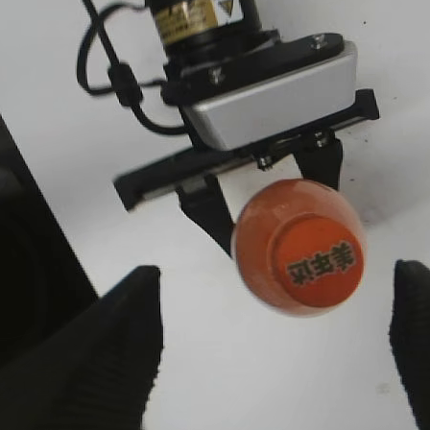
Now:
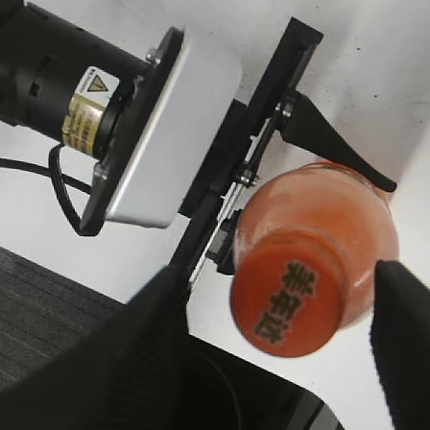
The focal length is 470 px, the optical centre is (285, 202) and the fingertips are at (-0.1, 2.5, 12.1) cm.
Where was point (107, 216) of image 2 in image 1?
[194, 107]
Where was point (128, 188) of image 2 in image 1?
[228, 104]
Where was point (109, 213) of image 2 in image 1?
[199, 107]
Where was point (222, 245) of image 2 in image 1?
[196, 190]
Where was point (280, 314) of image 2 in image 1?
[315, 268]
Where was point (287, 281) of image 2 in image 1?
[334, 251]
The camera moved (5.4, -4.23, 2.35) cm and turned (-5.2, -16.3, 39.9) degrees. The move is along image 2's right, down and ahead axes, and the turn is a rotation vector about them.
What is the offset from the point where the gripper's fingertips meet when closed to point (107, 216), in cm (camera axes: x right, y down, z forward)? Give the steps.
Same point in image 1: (194, 107)
Lens distortion: small
Without the rotation = (194, 107) rotated by (5.2, 16.3, -39.9) degrees = (265, 104)
Parallax in x = 265 - 107 = 158 px
Pixels from centre = 265 - 285 = -20 px
Depth = (focal length * move right - pixels from centre * move ahead) / parallax = (470 * 5.4 - (-20) * 2.35) / 158 = (2538 - (-47)) / 158 = 2585 / 158 = 16.4 cm
Right of the camera = (x - centre x) * depth / focal length = (107 - 285) * 16.4 / 470 = -6.2 cm
Down from the camera = (y - centre y) * depth / focal length = (216 - 202) * 16.4 / 470 = 0.5 cm
From the fingertips = (right, down, depth) - fingertips = (-6.2, 0.5, 16.4) - (-0.1, 2.5, 12.1) = (-6.1, -2.0, 4.3) cm
Between the fingers? no
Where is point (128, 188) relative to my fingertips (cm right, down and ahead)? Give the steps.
Same point in image 1: (228, 104)
Lens distortion: small
Without the rotation = (228, 104) rotated by (5.2, 16.3, -39.9) degrees = (287, 79)
Parallax in x = 287 - 128 = 159 px
Pixels from centre = 287 - 285 = 2 px
Depth = (focal length * move right - pixels from centre * move ahead) / parallax = (470 * 5.4 - 2 * 2.35) / 159 = (2538 - 4.7) / 159 = 2533.3 / 159 = 15.9 cm
Right of the camera = (x - centre x) * depth / focal length = (128 - 285) * 15.9 / 470 = -5.3 cm
Down from the camera = (y - centre y) * depth / focal length = (188 - 202) * 15.9 / 470 = -0.5 cm
From the fingertips = (right, down, depth) - fingertips = (-5.3, -0.5, 15.9) - (-0.1, 2.5, 12.1) = (-5.2, -3.0, 3.8) cm
Between the fingers? no
